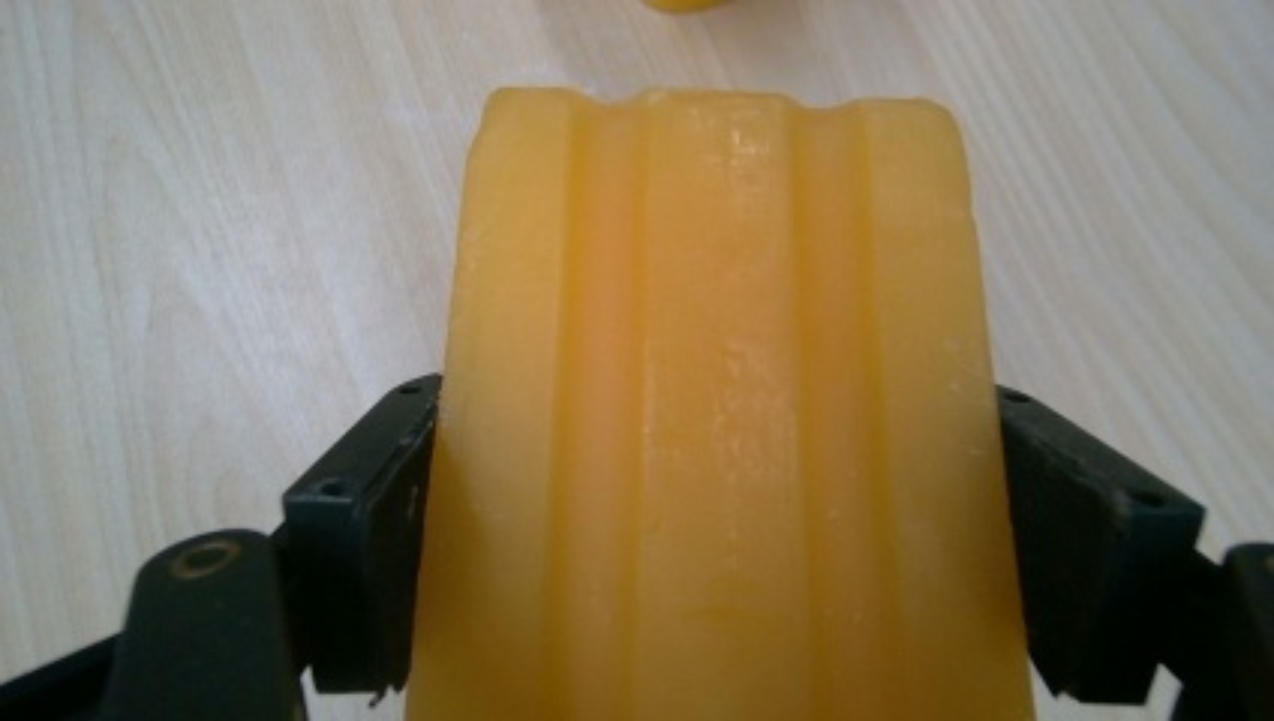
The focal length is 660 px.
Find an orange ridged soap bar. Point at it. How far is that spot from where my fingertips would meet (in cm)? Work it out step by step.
Where the fingertips would meet: pixel (687, 398), depth ≈ 11.2 cm
Orange ridged soap bar: pixel (719, 542), depth ≈ 7.4 cm
Ahead = object depth − fingertip depth = 7.4 − 11.2 = -3.8 cm
Right of the fingertips ≈ 0.1 cm
Down from the fingertips ≈ 1.4 cm
Distance = √(ahead² + right² + down²) = √((-3.8)² + 0.1² + 1.4²) = 4.1 cm
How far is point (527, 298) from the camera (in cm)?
8.2
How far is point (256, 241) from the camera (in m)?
0.169
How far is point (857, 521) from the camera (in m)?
0.075
